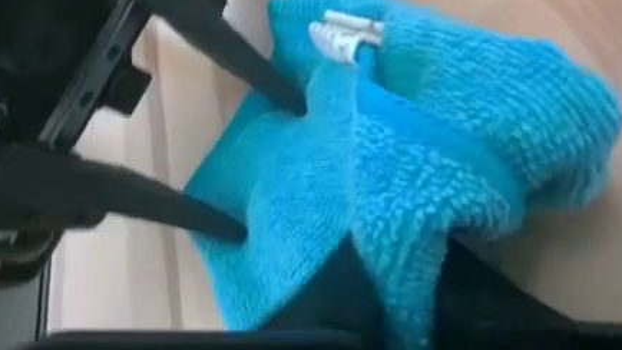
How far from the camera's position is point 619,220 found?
8.3cm

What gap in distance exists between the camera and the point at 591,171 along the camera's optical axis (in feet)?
0.279

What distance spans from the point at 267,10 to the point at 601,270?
14.3 centimetres

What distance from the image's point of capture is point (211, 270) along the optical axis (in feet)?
0.528

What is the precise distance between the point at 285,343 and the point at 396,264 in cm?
4.8

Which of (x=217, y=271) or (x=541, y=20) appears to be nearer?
(x=541, y=20)

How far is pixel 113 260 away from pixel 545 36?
19.7 cm

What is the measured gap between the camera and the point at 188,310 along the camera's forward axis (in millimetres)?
170

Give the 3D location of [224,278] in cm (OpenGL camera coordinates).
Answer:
(-2.8, -3.3, -15.4)

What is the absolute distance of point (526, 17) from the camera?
105mm

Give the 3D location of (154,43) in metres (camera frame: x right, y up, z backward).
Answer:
(-0.081, 0.068, -0.244)

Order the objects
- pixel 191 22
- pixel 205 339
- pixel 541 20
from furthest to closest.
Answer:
1. pixel 191 22
2. pixel 541 20
3. pixel 205 339

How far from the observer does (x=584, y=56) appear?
0.094 meters

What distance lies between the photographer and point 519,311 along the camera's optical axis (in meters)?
0.061

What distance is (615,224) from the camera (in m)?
0.083

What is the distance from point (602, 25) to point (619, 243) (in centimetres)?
4.5

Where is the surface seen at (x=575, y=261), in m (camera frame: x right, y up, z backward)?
(0.051, -0.017, -0.087)

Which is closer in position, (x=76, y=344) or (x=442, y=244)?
(x=76, y=344)

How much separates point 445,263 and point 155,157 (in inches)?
6.55

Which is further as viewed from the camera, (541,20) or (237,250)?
(237,250)

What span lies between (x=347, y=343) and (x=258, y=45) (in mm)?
160

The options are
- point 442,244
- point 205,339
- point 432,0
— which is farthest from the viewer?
point 432,0

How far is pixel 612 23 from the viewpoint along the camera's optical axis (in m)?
0.090
